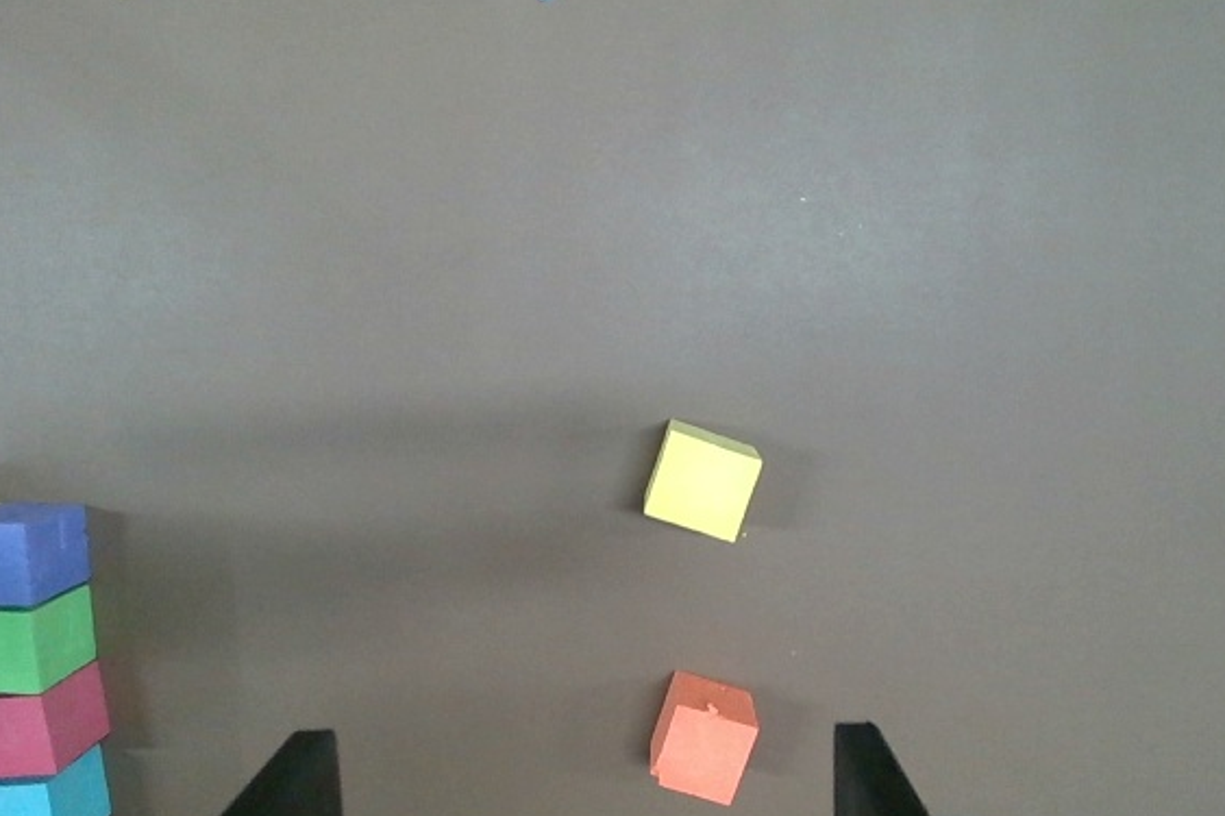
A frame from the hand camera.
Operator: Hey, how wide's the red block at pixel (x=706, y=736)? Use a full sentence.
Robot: The red block at pixel (x=706, y=736) is roughly 0.067 m across.
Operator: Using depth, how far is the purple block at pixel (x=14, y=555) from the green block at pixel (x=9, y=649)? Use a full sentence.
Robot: The purple block at pixel (x=14, y=555) and the green block at pixel (x=9, y=649) are 0.066 m apart.
